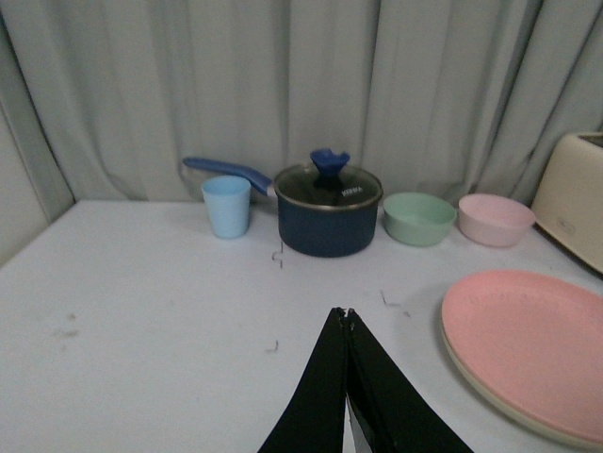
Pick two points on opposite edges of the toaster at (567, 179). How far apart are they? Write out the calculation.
Actual size ≈ 18.4 cm
Opposite edges: (567, 135), (567, 249)
Apparent size = 249 − 135 = 114 px
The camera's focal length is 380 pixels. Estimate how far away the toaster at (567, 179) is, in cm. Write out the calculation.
Distance = focal length × actual size / apparent size = 380 × 18.4 / 114 = 61.3 cm
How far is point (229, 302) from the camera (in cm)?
49.1
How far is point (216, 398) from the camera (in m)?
0.367
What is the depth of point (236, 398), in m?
0.367
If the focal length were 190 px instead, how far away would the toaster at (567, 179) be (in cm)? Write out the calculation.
Distance = focal length × actual size / apparent size = 190 × 18.4 / 114 = 30.7 cm
